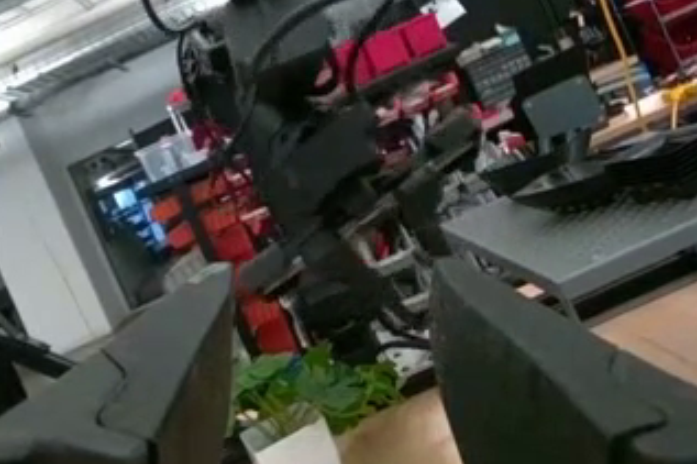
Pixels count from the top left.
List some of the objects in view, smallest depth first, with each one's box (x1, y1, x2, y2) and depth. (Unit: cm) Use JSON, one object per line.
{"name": "black plastic tray", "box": [512, 163, 620, 213], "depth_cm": 51.0}
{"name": "red storage bin", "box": [394, 15, 449, 59], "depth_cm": 223.0}

